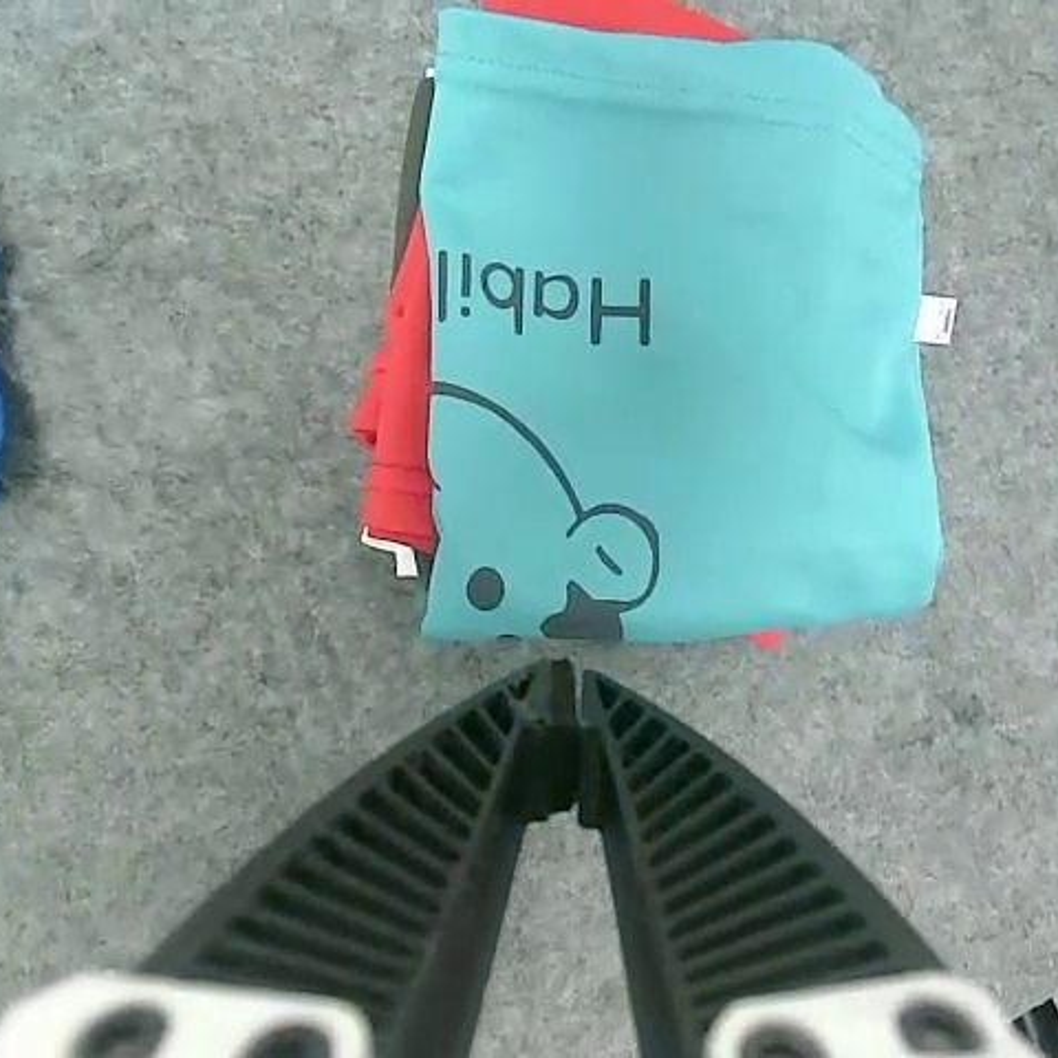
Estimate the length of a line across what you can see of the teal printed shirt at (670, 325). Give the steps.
Real size ≈ 13.7 cm
Edges: (435, 326), (914, 324)
Apparent size = sqrt((914 - 435)^2 + (326 - 324)^2) = 479 px
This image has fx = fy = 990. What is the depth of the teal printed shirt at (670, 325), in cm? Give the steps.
Distance = focal length * real size / apparent size = 990 * 13.7 / 479 = 28.3 cm
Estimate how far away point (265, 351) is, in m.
0.312
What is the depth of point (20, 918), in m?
0.273
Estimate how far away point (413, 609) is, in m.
0.313
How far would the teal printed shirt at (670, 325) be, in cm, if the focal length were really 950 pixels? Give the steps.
Distance = focal length * real size / apparent size = 950 * 13.7 / 479 = 27.2 cm
